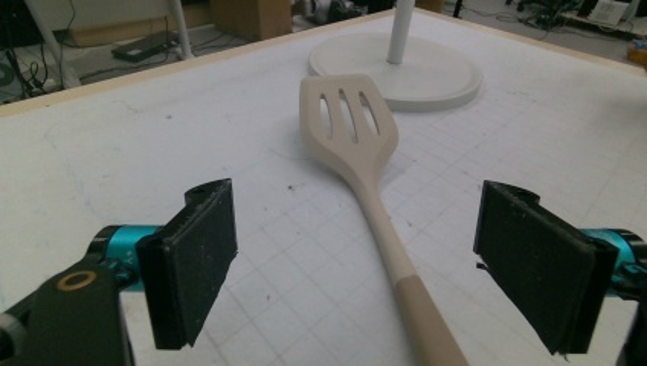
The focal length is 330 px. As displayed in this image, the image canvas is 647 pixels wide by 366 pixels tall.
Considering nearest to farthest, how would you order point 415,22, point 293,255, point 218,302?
point 218,302
point 293,255
point 415,22

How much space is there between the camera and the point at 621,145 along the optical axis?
0.307m

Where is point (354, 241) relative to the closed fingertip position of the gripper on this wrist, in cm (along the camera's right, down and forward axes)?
(1.0, 3.0, 9.9)

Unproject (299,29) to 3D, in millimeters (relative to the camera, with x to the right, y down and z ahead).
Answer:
(-167, -1068, 2302)

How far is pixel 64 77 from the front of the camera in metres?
1.584

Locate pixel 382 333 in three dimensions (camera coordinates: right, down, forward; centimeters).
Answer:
(3.0, 7.7, 16.9)

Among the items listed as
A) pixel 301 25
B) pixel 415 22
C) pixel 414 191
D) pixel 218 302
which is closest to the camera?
pixel 218 302

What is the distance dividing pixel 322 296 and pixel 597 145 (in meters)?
0.300

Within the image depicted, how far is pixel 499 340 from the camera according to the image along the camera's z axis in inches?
6.61

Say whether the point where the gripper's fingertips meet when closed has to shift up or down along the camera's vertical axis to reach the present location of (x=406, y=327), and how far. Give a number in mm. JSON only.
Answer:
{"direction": "down", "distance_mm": 66}

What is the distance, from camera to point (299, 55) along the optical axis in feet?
1.435

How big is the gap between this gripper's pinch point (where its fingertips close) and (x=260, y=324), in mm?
96

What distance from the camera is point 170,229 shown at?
0.071 m

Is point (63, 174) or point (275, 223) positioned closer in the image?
point (275, 223)

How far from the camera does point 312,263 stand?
0.652 ft

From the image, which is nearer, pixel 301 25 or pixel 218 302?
pixel 218 302

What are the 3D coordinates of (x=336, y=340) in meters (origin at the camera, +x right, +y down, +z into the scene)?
(0.006, 0.079, 0.165)

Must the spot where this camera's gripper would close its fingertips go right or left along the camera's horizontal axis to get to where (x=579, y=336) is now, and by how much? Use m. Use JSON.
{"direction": "right", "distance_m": 0.042}

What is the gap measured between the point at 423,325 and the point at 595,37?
3361mm

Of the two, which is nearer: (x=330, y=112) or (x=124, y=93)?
(x=330, y=112)

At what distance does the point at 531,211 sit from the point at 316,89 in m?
0.227

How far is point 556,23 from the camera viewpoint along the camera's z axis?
2.740 m

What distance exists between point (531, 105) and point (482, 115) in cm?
6.7

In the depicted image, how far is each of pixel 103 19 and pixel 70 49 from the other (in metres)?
0.666

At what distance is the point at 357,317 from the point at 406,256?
0.046 meters

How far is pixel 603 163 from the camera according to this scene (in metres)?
0.285

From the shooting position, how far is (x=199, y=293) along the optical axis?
0.076 metres
